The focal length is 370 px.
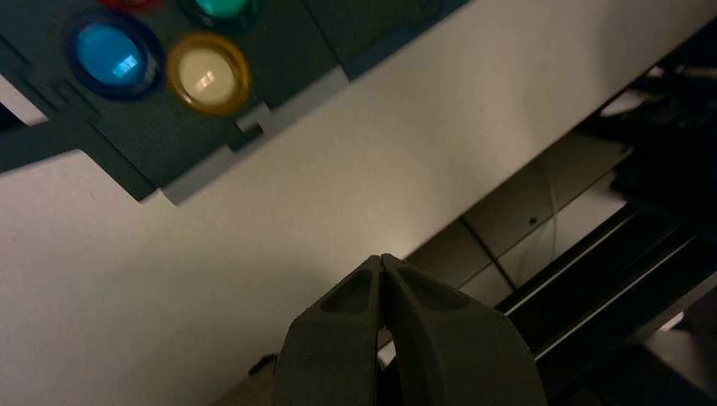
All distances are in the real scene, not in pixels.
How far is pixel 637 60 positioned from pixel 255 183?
1.081 ft

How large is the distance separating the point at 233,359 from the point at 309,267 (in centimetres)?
10.9

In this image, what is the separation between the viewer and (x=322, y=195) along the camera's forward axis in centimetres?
28.1

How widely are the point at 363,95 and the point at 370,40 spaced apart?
0.315ft

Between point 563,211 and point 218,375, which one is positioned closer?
point 218,375

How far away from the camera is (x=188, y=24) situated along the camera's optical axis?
142 millimetres

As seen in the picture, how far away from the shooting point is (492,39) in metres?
0.266

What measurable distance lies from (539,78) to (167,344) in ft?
1.205

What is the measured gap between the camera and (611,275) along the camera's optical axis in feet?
1.055

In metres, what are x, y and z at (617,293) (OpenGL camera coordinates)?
(0.220, -0.074, -0.307)

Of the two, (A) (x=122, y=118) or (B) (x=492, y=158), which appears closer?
(A) (x=122, y=118)

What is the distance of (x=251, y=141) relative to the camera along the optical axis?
165mm

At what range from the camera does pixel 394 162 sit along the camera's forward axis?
0.285 meters

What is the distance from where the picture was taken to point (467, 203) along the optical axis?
1.041 ft

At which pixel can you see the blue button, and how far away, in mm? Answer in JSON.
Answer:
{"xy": [112, 55], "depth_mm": 133}

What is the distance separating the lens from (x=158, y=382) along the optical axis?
1.007 feet

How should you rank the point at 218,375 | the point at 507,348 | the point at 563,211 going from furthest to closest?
the point at 563,211 > the point at 218,375 > the point at 507,348

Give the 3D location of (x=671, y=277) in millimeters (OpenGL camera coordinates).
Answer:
(253, -57, -292)
